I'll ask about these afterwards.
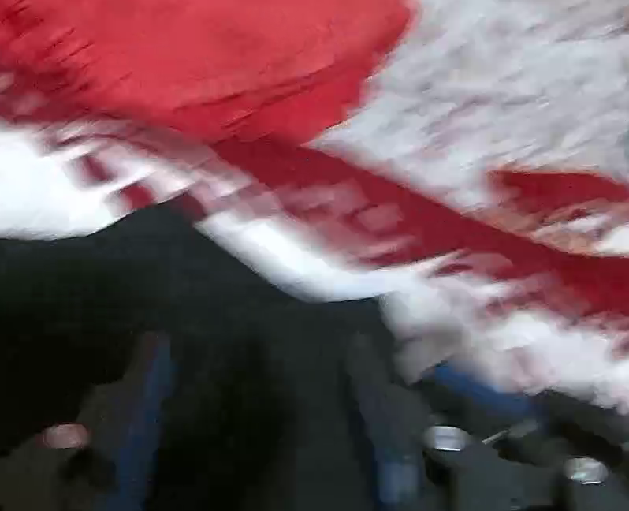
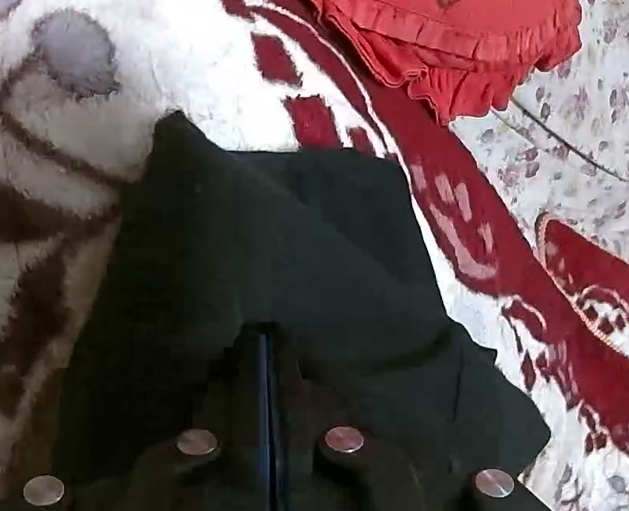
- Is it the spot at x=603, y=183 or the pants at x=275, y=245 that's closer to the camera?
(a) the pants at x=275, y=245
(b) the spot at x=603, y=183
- a
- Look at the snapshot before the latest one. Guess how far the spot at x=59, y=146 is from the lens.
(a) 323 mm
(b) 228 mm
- b
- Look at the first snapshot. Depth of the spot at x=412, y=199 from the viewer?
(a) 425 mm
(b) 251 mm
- a
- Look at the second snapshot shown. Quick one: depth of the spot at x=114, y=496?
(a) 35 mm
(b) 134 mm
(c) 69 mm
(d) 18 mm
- c
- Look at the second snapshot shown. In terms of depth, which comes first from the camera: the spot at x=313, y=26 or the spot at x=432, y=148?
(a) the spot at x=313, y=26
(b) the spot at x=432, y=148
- a
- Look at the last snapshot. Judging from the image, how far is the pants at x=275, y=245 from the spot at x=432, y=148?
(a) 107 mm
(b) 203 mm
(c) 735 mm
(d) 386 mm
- b
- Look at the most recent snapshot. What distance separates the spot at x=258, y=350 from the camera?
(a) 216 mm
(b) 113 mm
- b
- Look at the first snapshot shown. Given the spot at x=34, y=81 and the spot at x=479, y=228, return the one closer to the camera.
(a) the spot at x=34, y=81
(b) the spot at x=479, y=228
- a
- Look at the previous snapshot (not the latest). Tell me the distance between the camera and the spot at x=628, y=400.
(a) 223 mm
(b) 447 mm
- b
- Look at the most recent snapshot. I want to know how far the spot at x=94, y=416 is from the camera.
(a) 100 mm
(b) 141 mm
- a
